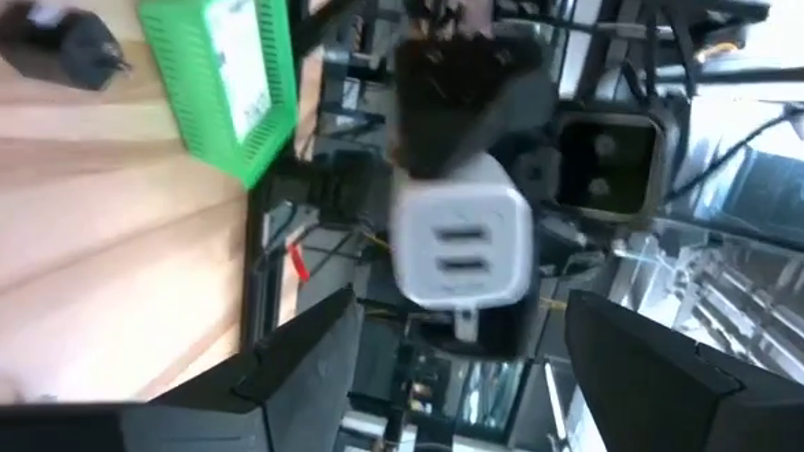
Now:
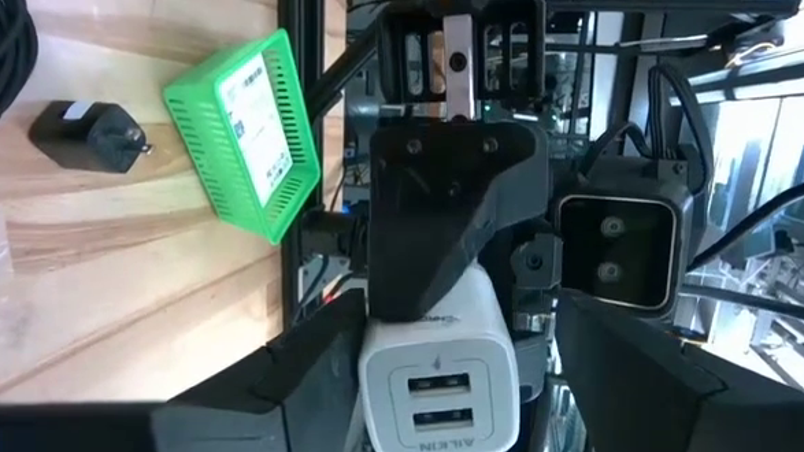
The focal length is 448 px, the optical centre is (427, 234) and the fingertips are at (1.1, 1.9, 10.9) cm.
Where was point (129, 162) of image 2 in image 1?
[102, 80]
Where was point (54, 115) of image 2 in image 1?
[16, 15]
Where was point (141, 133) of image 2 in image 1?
[119, 49]
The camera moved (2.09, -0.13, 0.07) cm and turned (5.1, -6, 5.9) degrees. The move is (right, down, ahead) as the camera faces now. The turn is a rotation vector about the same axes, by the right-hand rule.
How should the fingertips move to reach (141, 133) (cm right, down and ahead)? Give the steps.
Match in image 1: (119, 49)
Lens distortion: small
With the camera's turn undone = (119, 49) rotated by (-5.1, 6, -5.9) degrees = (177, 131)
Disparity in x = 177 - 141 = 36 px
Pixels from centre = 177 - 427 = -250 px
Depth = (focal length * move right - pixels from centre * move ahead) / disparity = (448 * 2.09 - (-250) * 0.07) / 36 = (936.32 - (-17.5)) / 36 = 953.82 / 36 = 26.5 cm
Right of the camera ~ -17.1 cm
Down from the camera ~ -6.1 cm
From the fingertips = (right, down, depth) - fingertips = (-17.1, -6.1, 26.5) - (1.1, 1.9, 10.9) = (-18.2, -8.0, 15.6) cm
Between the fingers? no
